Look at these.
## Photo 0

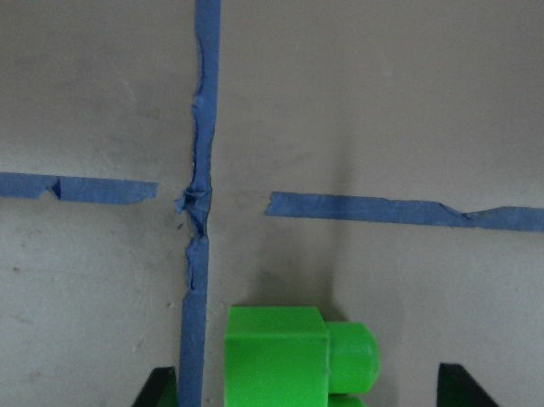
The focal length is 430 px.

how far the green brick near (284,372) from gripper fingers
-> 1.2 cm.
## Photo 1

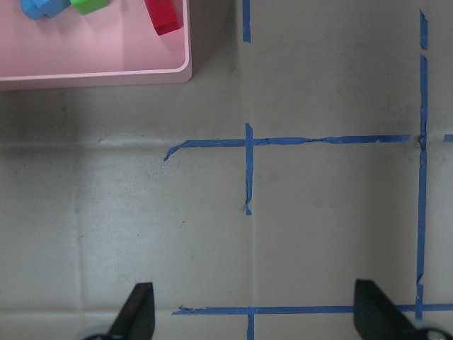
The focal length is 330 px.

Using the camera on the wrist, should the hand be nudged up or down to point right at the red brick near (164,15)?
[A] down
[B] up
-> B
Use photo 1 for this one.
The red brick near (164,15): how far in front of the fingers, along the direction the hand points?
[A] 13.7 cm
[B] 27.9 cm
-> B
